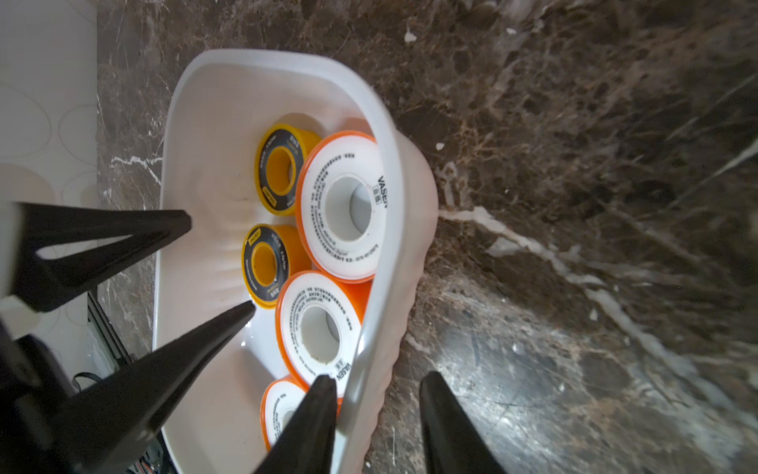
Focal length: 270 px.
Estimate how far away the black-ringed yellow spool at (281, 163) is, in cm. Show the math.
True size ≈ 5.4 cm
Edge pixels: (265, 207), (295, 127)
Size in pixels = √((295 − 265)² + (207 − 127)²) = 85 px
Depth = focal length × true size / size in pixels = 270 × 5.4 / 85 = 17.2 cm
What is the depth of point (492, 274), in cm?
12.6
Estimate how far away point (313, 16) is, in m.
0.17
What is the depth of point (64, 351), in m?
0.56
